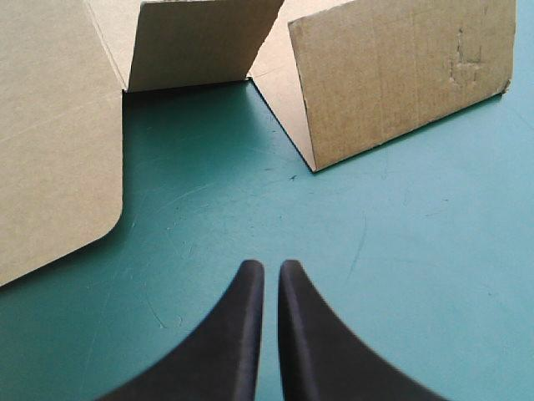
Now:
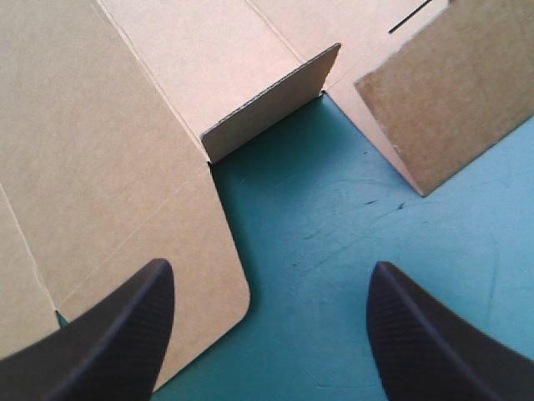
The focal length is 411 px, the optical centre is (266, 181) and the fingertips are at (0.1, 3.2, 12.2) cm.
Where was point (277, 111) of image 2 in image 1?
[209, 57]
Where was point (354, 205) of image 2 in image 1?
[251, 169]
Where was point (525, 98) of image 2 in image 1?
[408, 110]
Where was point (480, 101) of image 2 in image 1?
[376, 93]
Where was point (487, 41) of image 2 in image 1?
[391, 40]
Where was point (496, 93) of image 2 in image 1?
[389, 93]
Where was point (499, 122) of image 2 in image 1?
[386, 123]
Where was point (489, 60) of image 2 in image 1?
[389, 58]
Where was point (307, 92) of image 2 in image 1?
[238, 58]
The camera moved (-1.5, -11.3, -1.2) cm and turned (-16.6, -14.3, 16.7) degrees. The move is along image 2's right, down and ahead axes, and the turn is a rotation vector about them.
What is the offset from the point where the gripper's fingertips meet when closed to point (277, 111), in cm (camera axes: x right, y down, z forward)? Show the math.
In image 1: (209, 57)
Lens distortion: small
Corrected for the turn = (209, 57) rotated by (16.6, 14.3, -16.7) degrees = (254, -75)
Disparity in y = -75 - 111 = -186 px
Pixels from centre = -75 - 181 = -256 px
Depth = (focal length * move down - pixels from centre * move ahead) / disparity = (411 * (-11.3) - (-256) * (-1.2)) / (-186) = (-4644.3 - 307.2) / (-186) = -4951.5 / (-186) = 26.6 cm
Right of the camera = (x - centre x) * depth / focal length = (277 - 266) * 26.6 / 411 = 0.7 cm
Down from the camera = (y - centre y) * depth / focal length = (111 - 181) * 26.6 / 411 = -4.5 cm
From the fingertips = (right, down, depth) - fingertips = (0.7, -4.5, 26.6) - (0.1, 3.2, 12.2) = (0.6, -7.7, 14.4) cm
Between the fingers? no
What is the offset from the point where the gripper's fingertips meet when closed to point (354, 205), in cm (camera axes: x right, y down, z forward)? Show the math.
In image 1: (251, 169)
Lens distortion: small
Corrected for the turn = (251, 169) rotated by (16.6, 14.3, -16.7) degrees = (335, 34)
Disparity in y = 34 - 205 = -171 px
Pixels from centre = 34 - 181 = -147 px
Depth = (focal length * move down - pixels from centre * move ahead) / disparity = (411 * (-11.3) - (-147) * (-1.2)) / (-171) = (-4644.3 - 176.4) / (-171) = -4820.7 / (-171) = 28.2 cm
Right of the camera = (x - centre x) * depth / focal length = (354 - 266) * 28.2 / 411 = 6.0 cm
Down from the camera = (y - centre y) * depth / focal length = (205 - 181) * 28.2 / 411 = 1.6 cm
From the fingertips = (right, down, depth) - fingertips = (6.0, 1.6, 28.2) - (0.1, 3.2, 12.2) = (5.9, -1.6, 16.0) cm
Between the fingers? no
